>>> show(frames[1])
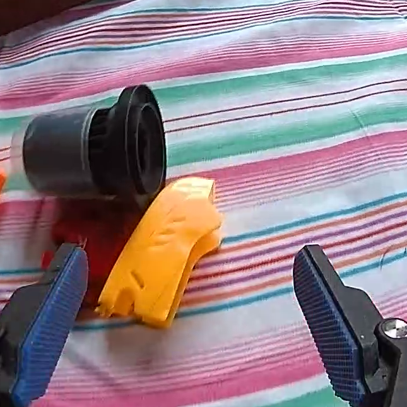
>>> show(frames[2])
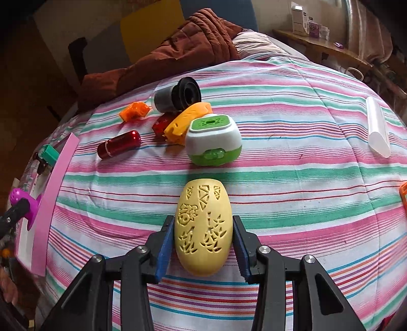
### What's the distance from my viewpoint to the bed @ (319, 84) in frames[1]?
Roughly 231mm from the viewpoint.

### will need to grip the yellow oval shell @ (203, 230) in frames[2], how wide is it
Close to 40mm.

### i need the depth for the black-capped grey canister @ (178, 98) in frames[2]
I'd estimate 187mm.

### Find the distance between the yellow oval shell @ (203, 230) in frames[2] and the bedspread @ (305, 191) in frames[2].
approx 103mm

